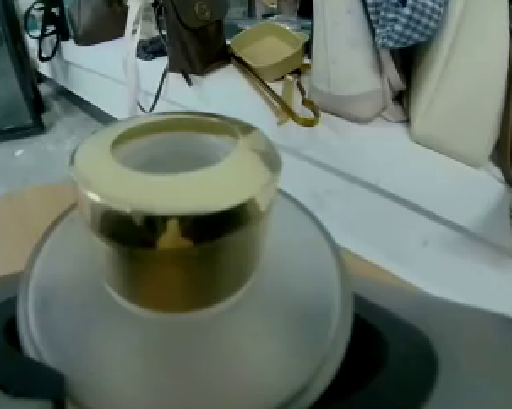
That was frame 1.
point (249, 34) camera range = 52.3 centimetres.
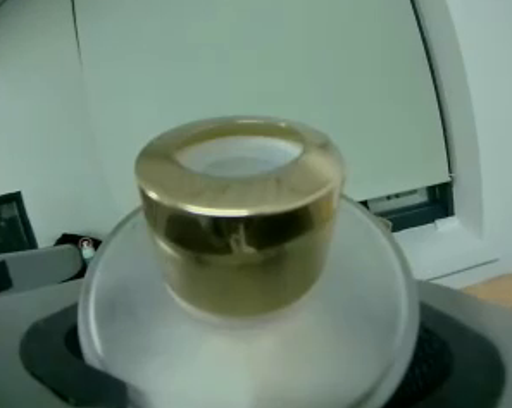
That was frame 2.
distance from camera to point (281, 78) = 104.4 centimetres.
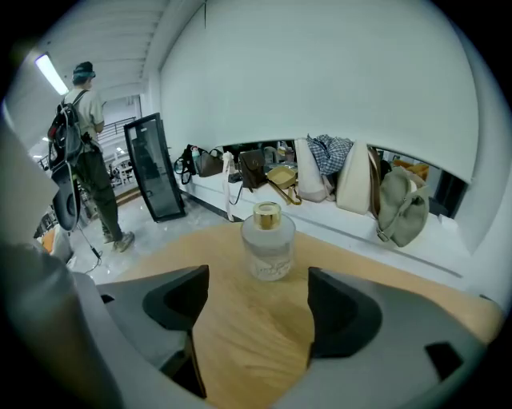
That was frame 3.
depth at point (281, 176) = 67.9 centimetres.
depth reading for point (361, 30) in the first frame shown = 28.5 centimetres.
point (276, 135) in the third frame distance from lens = 64.8 centimetres.
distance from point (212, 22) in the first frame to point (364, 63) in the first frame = 32.4 centimetres.
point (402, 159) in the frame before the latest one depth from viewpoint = 106.9 centimetres.
